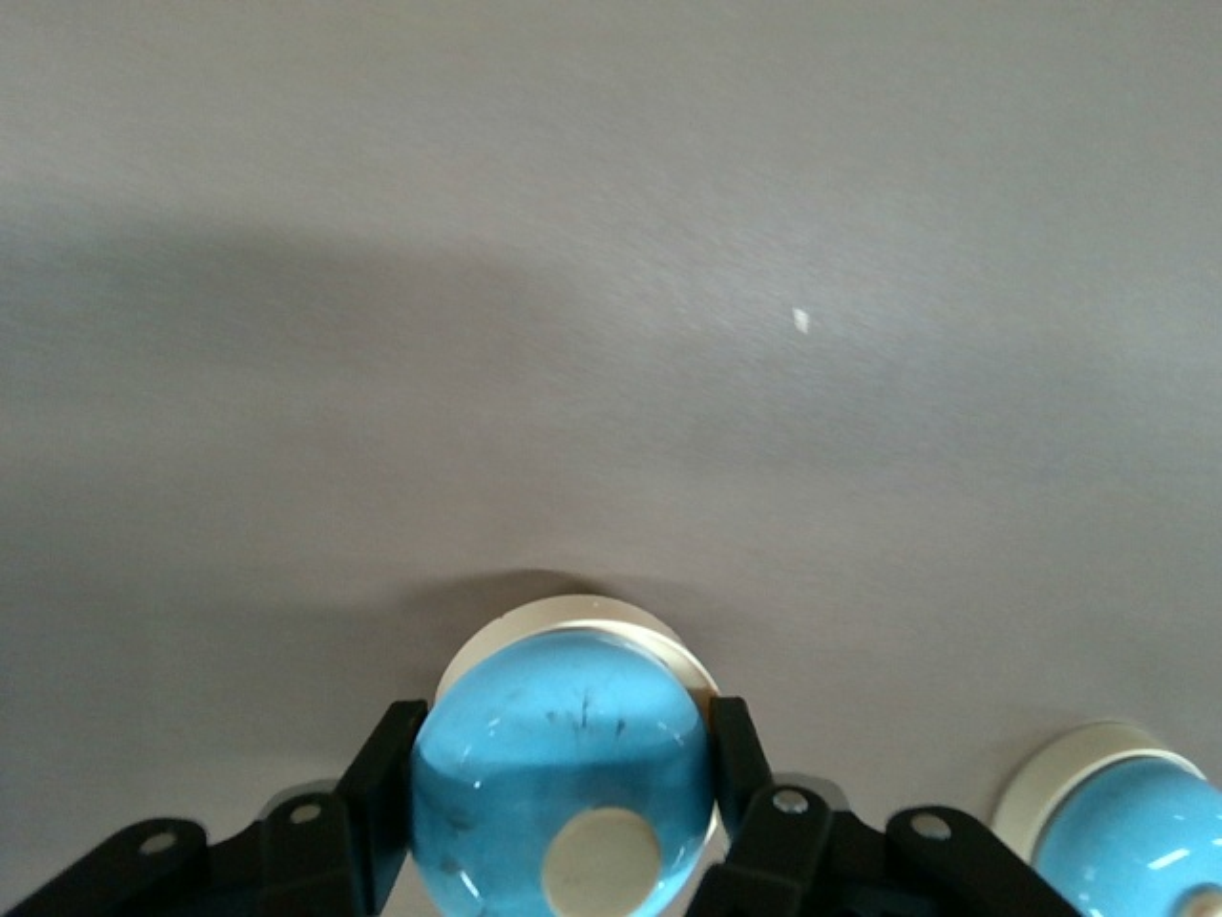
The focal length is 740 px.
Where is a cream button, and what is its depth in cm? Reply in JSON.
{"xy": [602, 866], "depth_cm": 11.7}
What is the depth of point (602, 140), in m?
0.155
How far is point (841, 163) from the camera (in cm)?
16.6
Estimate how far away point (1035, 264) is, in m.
0.180
